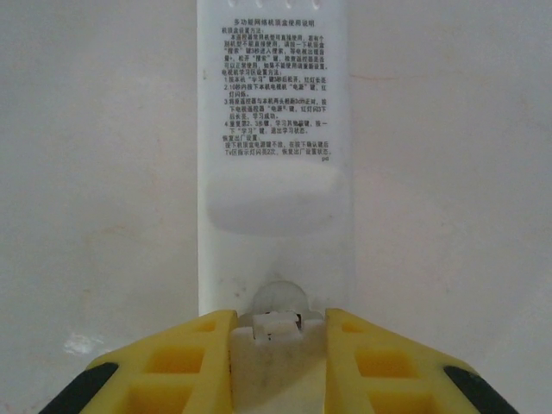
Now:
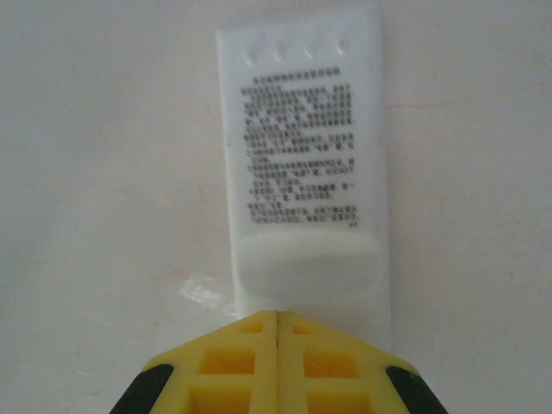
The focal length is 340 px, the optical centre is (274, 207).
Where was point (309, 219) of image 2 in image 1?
[284, 152]
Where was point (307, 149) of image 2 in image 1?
[284, 87]
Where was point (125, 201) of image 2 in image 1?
[63, 141]
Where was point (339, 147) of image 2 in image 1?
[313, 88]
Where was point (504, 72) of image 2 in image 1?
[430, 59]
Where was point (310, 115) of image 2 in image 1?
[287, 57]
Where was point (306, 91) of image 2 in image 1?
[284, 36]
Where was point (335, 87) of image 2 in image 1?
[310, 36]
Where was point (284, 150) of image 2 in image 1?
[262, 86]
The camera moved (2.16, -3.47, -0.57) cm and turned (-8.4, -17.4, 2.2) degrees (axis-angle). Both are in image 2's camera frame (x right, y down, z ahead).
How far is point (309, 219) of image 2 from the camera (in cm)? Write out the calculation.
Match in image 1: (284, 152)
Lens distortion: small
With the camera's turn undone = (284, 152) rotated by (8.4, 17.4, -2.2) degrees = (391, 92)
Shift in y = 92 - 219 = -127 px
Pixels from centre = 92 - 207 = -115 px
Depth = (focal length × move down - pixels from centre × move ahead) / shift = (340 × (-3.47) - (-115) × (-0.57)) / (-127) = (-1179.8 - 65.55) / (-127) = -1245.35 / (-127) = 9.8 cm
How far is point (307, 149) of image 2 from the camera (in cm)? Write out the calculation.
Match in image 1: (284, 87)
Lens distortion: small
With the camera's turn undone = (284, 87) rotated by (8.4, 17.4, -2.2) degrees = (390, 16)
Shift in y = 16 - 149 = -133 px
Pixels from centre = 16 - 207 = -191 px
Depth = (focal length × move down - pixels from centre × move ahead) / shift = (340 × (-3.47) - (-191) × (-0.57)) / (-133) = (-1179.8 - 108.87) / (-133) = -1288.67 / (-133) = 9.7 cm
